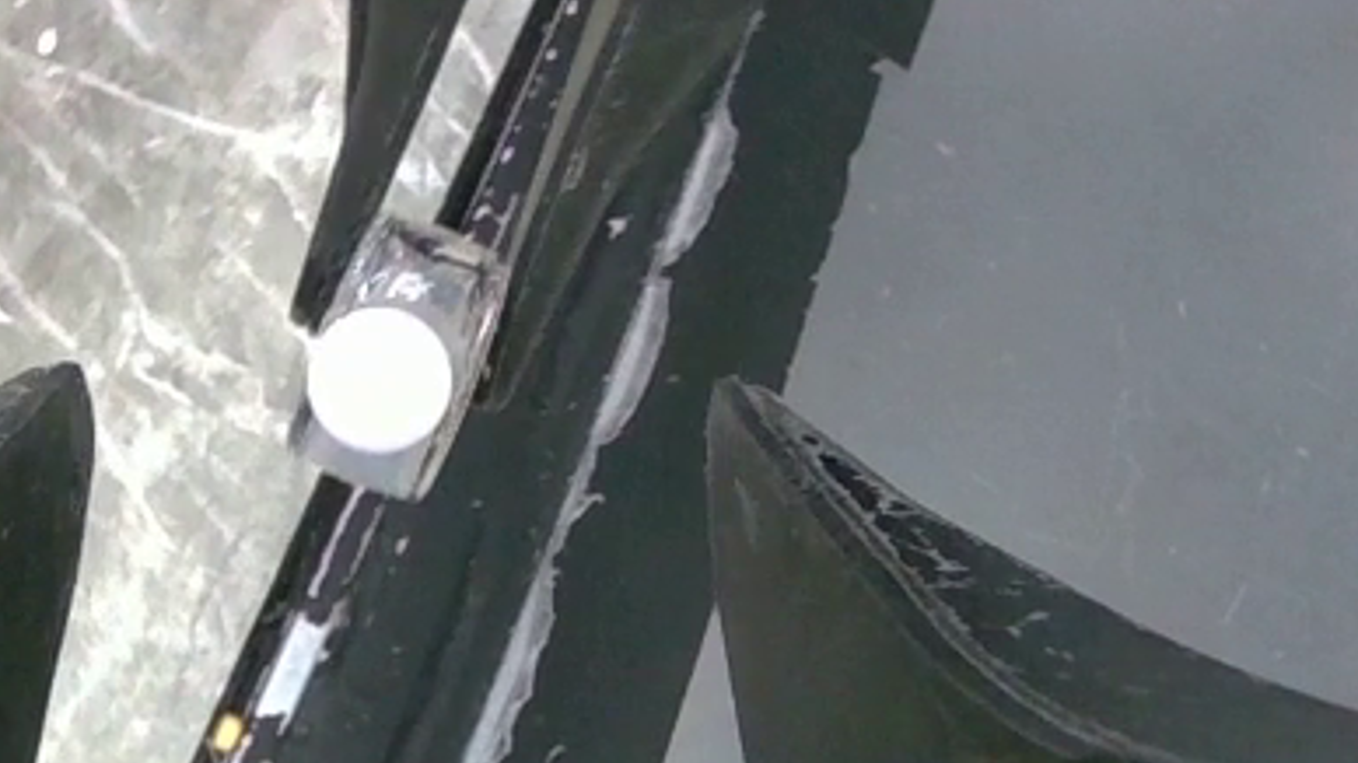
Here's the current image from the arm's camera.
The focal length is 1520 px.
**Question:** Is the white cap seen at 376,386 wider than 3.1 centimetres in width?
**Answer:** No.

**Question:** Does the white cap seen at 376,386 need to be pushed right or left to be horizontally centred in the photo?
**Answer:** Right.

